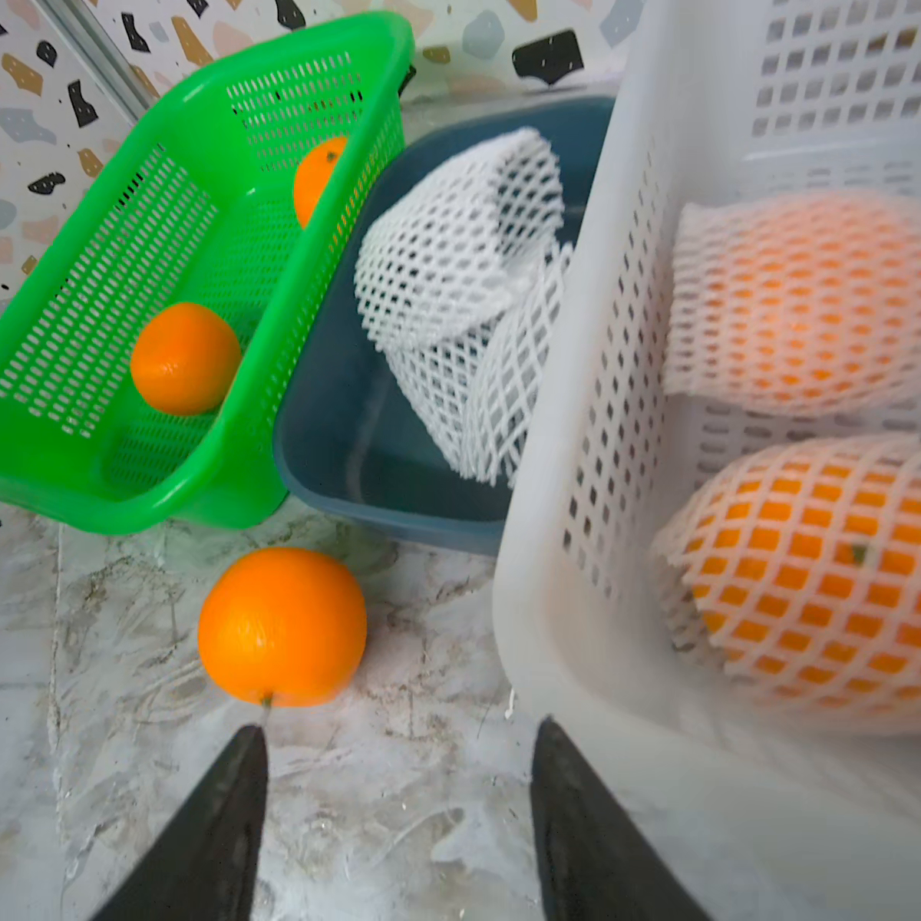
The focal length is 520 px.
Q1. How far forward, along the gripper's axis, is the dark blue bin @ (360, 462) from the tips of the jaws?
Options: 0.051 metres | 0.423 metres | 0.210 metres | 0.104 metres
A1. 0.210 metres

Q2. What's the along-axis gap between the gripper tips and the orange @ (283, 618)?
Options: 0.056 metres | 0.182 metres | 0.101 metres
A2. 0.101 metres

Q3. Does the ray from the fingers go within 0.03 metres of the dark blue bin?
Options: No | Yes
A3. No

Q4. How far sideways must you move the gripper to be aligned with the orange @ (283, 618)?
Options: left: 0.049 metres | right: 0.049 metres
A4. left: 0.049 metres

